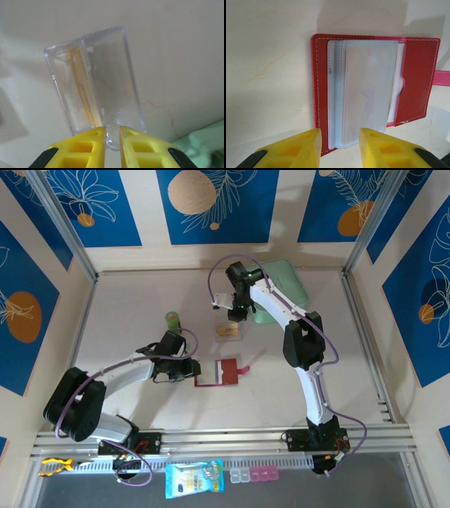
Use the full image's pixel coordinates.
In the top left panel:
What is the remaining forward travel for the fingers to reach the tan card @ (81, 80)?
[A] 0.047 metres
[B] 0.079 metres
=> [B] 0.079 metres
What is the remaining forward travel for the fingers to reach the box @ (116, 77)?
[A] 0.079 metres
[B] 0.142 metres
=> [A] 0.079 metres
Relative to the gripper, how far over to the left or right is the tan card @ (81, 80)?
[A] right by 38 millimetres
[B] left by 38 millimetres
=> [B] left by 38 millimetres
